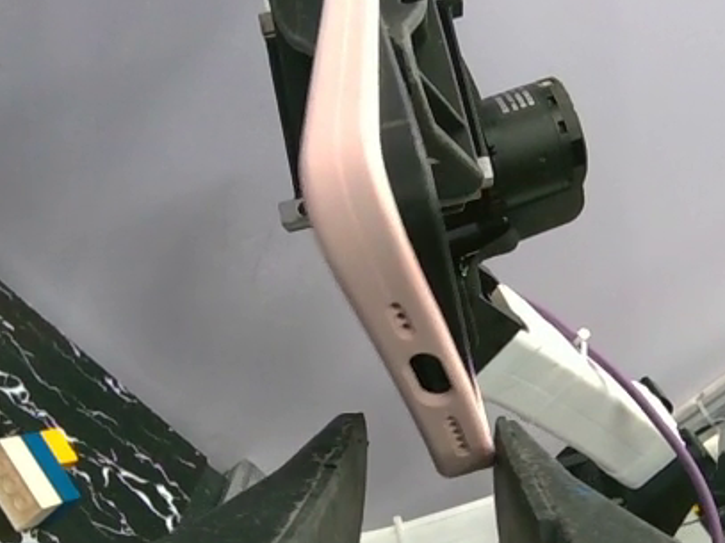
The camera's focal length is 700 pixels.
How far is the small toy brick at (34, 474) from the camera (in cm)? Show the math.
Real span ~ 6.8 cm
Edge pixels: (10, 436), (57, 509)
Apparent span = sqrt((57 - 10)**2 + (509 - 436)**2) = 87 px
Depth = focal length * real span / apparent span = 700 * 6.8 / 87 = 54.7 cm
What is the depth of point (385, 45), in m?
0.127
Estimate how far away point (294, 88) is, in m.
0.249
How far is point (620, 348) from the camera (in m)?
0.781
